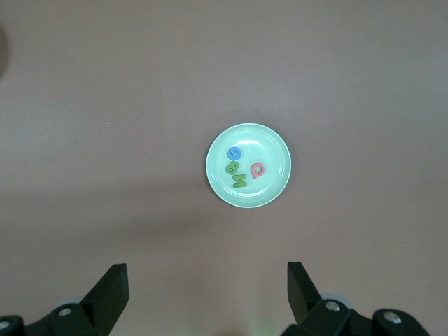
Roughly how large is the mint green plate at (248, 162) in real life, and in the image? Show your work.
True size ≈ 19.7 cm
Edges: (248, 123), (248, 207)
Size in pixels = 207 - 123 = 84 px
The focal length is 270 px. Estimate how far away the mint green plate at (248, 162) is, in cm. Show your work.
Depth = focal length * true size / size in pixels = 270 * 19.7 / 84 = 63.3 cm
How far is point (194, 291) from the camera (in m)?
0.69
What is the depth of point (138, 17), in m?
0.60
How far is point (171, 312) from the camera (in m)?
0.70
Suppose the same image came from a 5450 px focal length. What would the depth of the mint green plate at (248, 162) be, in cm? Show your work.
Depth = focal length * true size / size in pixels = 5450 * 19.7 / 84 = 1278.2 cm
